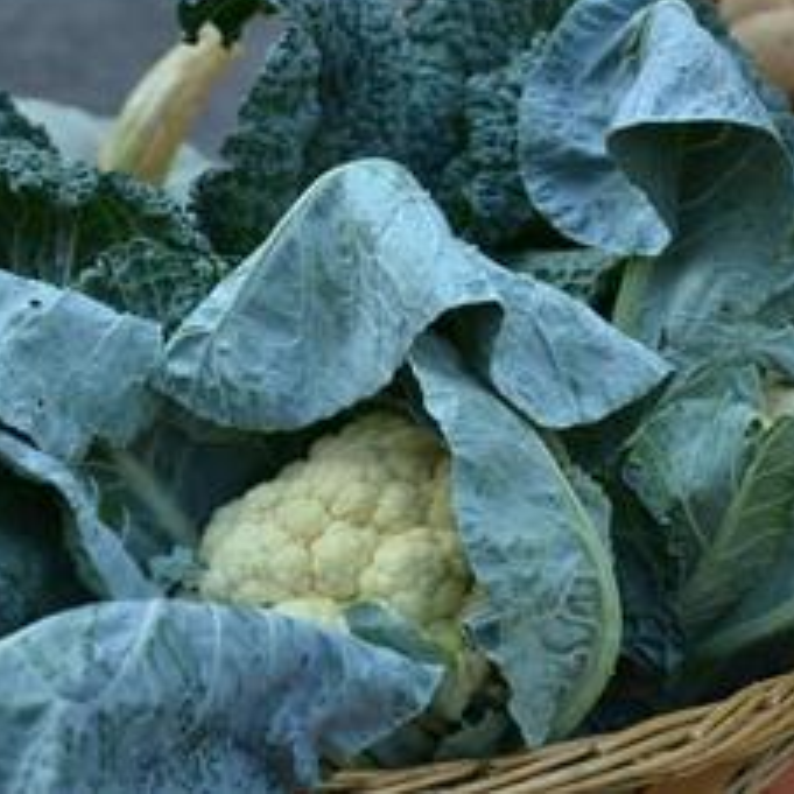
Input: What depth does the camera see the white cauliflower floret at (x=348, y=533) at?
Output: 208.6 centimeters
